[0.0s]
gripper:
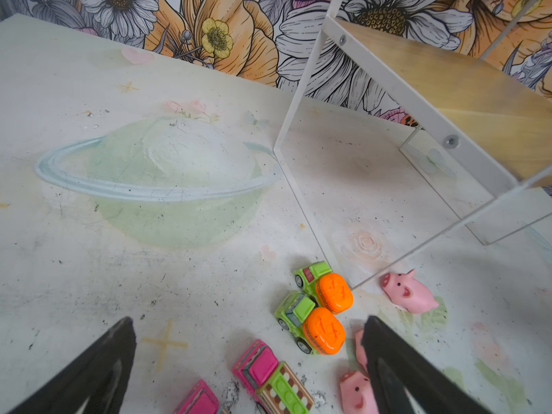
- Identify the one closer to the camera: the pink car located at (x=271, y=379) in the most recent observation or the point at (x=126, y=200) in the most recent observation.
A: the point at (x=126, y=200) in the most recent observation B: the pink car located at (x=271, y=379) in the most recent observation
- B
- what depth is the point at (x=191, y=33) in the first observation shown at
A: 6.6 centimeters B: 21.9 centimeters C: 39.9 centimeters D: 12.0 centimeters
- C
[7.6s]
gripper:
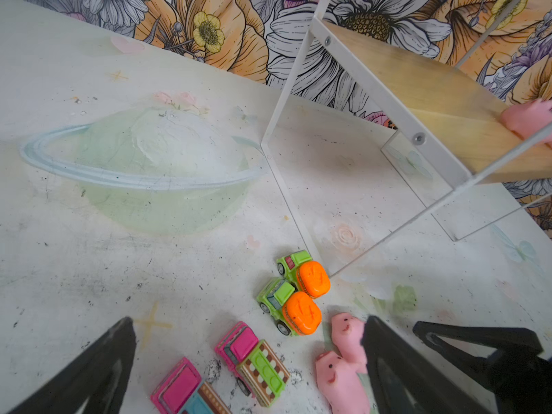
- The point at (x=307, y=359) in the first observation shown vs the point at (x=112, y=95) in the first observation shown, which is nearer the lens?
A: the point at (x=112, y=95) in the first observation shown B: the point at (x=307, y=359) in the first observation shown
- B
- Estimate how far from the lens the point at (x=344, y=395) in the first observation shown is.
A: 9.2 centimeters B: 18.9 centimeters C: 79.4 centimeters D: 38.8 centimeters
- B
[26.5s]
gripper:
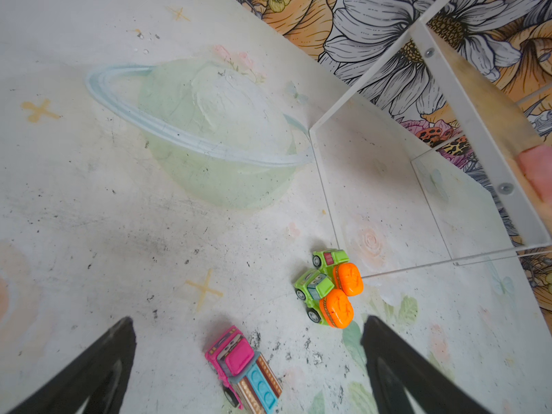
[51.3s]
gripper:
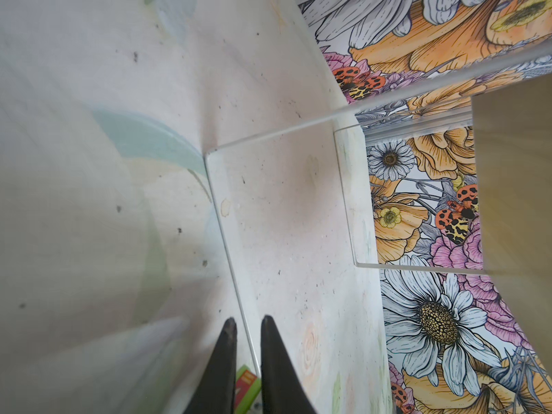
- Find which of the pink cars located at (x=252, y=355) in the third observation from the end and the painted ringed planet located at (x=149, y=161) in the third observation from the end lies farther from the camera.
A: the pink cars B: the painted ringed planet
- B
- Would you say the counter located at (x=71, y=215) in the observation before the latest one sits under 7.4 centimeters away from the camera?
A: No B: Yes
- A
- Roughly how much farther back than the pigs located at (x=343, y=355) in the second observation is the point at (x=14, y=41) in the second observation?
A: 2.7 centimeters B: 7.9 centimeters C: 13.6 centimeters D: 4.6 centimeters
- D
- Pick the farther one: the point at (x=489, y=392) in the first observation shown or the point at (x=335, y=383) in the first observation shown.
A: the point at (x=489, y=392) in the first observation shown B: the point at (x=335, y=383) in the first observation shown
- A
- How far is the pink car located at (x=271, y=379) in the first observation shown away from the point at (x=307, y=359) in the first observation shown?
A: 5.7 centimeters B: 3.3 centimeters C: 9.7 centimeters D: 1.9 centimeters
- A
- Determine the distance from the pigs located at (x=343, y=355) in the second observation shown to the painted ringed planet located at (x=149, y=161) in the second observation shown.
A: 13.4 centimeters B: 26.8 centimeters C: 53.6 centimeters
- B
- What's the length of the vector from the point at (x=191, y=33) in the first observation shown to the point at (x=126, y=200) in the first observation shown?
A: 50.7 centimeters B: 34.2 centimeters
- B
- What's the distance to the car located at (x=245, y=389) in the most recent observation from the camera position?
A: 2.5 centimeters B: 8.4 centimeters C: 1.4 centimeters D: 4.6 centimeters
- B
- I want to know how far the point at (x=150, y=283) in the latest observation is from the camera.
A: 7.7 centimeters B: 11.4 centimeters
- A
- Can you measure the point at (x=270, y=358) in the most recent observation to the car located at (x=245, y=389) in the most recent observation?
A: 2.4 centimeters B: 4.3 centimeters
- A
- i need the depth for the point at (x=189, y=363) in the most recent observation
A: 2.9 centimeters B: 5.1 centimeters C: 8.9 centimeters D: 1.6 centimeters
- C
